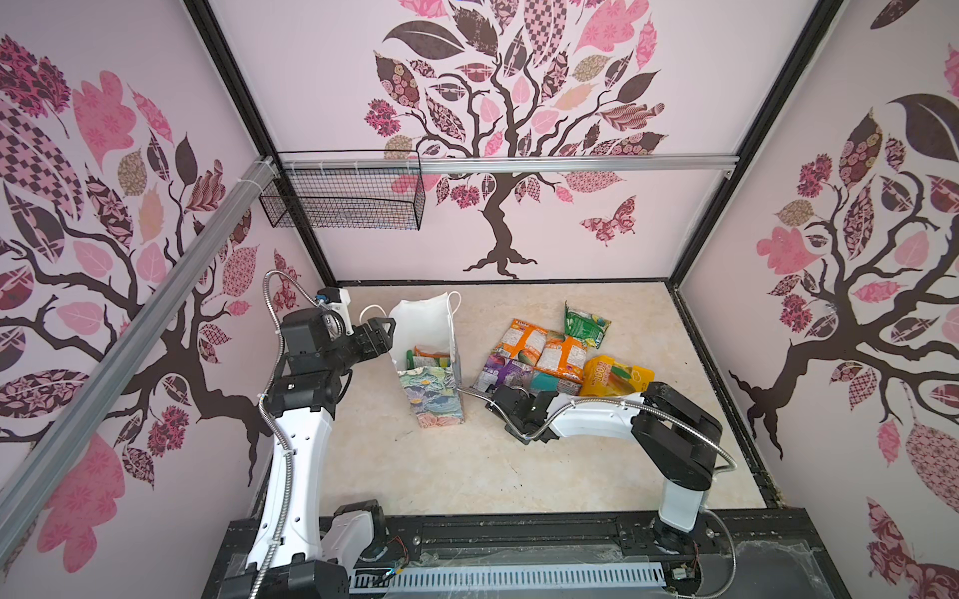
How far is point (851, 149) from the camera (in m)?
0.677
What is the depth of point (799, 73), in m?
0.778
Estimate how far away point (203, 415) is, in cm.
70.7
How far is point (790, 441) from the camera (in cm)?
82.5
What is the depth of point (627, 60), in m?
0.783
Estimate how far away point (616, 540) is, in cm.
75.2
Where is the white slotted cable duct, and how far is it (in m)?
(645, 574), 0.721 m
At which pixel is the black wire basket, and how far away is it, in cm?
(393, 201), 83.0 cm
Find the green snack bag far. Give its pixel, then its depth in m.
(591, 329), 1.057 m
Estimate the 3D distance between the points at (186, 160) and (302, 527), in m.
0.684
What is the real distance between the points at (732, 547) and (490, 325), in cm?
75.8
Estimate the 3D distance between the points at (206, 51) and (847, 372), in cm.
139.5
